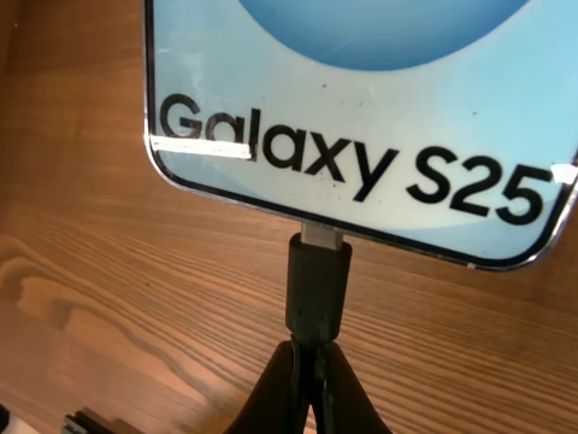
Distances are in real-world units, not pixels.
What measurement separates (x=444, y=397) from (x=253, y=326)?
19.2 cm

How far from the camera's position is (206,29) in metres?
0.059

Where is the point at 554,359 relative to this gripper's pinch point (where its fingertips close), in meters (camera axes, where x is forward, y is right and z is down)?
(0.182, 0.192, 0.071)

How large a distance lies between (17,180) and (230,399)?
52.2 cm

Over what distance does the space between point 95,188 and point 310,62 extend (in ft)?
1.880

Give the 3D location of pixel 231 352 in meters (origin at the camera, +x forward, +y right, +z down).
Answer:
(0.414, -0.059, 0.142)

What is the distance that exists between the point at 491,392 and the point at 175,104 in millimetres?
328

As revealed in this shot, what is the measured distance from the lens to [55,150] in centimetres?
61.8

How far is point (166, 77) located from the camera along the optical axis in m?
0.063

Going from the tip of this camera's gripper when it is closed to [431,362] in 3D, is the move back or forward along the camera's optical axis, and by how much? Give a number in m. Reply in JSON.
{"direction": "forward", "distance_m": 0.223}

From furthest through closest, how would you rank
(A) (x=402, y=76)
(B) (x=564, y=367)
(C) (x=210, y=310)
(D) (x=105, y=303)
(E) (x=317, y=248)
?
(D) (x=105, y=303), (C) (x=210, y=310), (B) (x=564, y=367), (E) (x=317, y=248), (A) (x=402, y=76)

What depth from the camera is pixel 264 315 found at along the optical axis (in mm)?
401

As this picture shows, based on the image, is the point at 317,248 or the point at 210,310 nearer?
the point at 317,248

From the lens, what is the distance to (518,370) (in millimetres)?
287

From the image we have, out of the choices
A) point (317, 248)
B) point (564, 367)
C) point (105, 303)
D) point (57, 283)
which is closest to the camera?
point (317, 248)

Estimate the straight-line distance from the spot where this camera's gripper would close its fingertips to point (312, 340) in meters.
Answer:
0.014

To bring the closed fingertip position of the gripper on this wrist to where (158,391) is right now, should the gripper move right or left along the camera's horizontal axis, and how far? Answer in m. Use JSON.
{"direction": "left", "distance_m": 0.154}

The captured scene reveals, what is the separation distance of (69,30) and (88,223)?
1.101 ft

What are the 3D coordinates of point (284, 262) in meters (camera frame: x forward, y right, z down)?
(0.398, -0.004, 0.046)

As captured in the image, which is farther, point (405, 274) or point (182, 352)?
point (182, 352)

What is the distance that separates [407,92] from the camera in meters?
0.051

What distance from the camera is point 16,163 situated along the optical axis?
0.668 m

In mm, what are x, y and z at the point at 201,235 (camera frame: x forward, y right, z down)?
(454, -99, 21)

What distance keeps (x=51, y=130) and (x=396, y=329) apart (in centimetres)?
60.3

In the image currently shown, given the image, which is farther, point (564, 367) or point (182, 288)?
point (182, 288)

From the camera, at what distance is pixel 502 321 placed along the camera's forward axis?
297 millimetres

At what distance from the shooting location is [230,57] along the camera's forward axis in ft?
0.192
